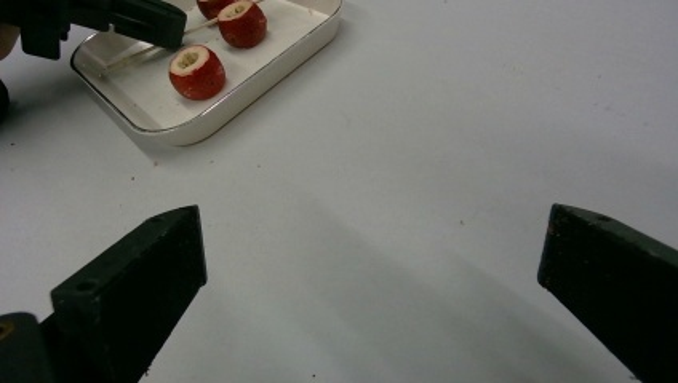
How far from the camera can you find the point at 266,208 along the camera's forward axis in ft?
0.516

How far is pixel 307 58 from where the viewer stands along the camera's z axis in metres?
0.209

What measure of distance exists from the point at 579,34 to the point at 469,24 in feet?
0.188

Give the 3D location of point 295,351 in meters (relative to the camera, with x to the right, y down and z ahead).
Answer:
(-0.015, 0.056, 0.120)

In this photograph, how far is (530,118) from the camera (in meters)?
0.159

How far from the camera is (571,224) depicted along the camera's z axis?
0.077 metres

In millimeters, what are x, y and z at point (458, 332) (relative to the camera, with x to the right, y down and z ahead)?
(40, 47, 114)

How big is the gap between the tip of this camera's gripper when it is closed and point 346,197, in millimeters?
41

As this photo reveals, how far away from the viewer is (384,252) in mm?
135

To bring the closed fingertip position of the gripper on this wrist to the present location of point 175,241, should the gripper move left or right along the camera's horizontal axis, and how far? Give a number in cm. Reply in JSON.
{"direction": "left", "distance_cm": 4.4}

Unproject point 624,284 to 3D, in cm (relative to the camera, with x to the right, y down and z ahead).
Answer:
(5.5, 1.8, 6.6)

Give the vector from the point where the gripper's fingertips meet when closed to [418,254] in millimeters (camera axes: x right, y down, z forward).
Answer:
(21, 18, 20)

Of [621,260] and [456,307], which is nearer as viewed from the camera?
[621,260]

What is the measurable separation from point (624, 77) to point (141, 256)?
20.8 centimetres

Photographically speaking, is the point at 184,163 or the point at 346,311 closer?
the point at 346,311

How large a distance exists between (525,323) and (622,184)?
7.0 cm

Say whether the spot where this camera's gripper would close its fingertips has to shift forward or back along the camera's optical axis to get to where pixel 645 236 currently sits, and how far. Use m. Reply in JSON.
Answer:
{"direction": "back", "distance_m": 0.045}

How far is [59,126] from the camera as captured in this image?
0.223 meters

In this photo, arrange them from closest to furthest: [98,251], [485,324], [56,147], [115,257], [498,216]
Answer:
[115,257]
[485,324]
[498,216]
[98,251]
[56,147]

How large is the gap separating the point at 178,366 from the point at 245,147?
10.4 centimetres

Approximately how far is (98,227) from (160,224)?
0.123 metres

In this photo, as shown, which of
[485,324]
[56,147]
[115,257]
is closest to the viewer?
[115,257]

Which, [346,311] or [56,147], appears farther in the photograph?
[56,147]

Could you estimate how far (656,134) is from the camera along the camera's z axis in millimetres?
142

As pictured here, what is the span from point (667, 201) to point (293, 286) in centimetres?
14.1

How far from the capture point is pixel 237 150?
181 millimetres

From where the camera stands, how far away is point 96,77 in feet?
0.781
